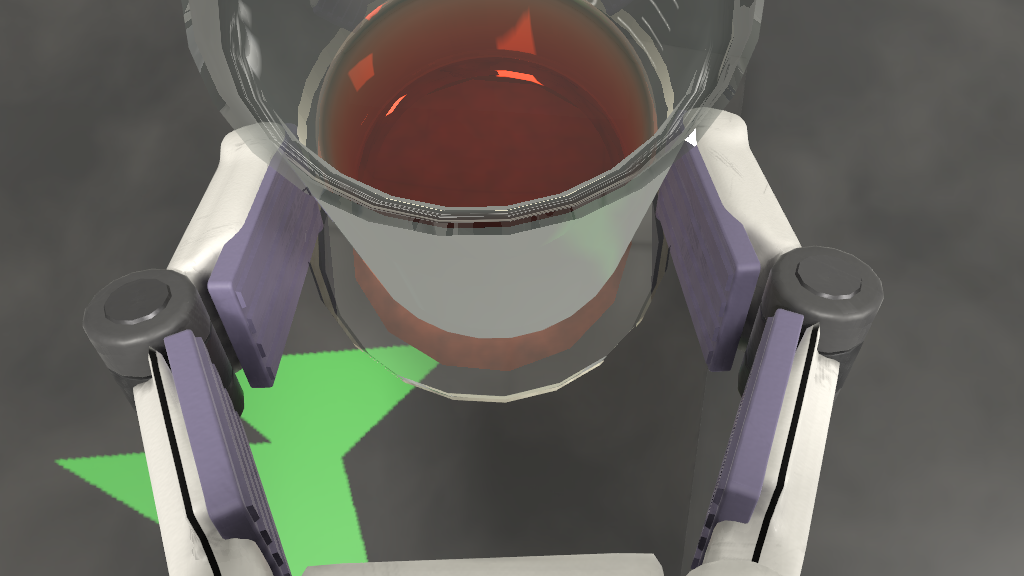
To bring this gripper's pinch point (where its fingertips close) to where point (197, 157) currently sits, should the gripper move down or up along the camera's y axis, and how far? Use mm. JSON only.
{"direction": "up", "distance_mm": 20}

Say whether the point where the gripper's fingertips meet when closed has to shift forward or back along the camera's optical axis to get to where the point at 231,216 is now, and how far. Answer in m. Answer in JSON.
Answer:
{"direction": "back", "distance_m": 0.023}

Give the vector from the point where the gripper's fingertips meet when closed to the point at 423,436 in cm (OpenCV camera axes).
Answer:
(-1.8, 5.6, 5.3)

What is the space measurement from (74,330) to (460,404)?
106 millimetres

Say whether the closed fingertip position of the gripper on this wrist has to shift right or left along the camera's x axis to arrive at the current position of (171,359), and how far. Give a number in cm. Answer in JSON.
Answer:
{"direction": "left", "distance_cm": 3.9}

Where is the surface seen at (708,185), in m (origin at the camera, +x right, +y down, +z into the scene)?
(0.032, -0.017, 0.117)

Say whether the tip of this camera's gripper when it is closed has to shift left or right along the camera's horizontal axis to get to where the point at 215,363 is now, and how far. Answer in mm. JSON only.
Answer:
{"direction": "left", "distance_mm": 39}

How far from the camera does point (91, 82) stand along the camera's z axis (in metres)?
0.211

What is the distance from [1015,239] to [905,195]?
32mm

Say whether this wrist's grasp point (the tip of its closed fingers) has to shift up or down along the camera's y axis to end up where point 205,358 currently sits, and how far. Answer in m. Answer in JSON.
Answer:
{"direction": "down", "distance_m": 0.026}

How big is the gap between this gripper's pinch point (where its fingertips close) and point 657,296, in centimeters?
7.8

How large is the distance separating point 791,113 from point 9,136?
227mm

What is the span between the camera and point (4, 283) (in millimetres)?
197

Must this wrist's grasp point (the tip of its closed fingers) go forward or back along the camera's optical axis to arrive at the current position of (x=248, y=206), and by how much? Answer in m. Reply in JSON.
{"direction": "back", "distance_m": 0.021}

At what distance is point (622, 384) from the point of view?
0.191 metres

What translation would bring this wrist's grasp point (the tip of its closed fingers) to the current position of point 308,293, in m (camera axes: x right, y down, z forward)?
(-0.051, 0.018, 0.061)

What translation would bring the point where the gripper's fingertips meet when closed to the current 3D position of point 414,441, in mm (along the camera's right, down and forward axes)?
(-21, 57, 52)

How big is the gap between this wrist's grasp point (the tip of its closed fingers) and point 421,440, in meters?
0.079

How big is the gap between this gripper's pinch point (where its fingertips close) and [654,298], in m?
0.077

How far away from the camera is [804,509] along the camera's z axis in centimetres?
8.3
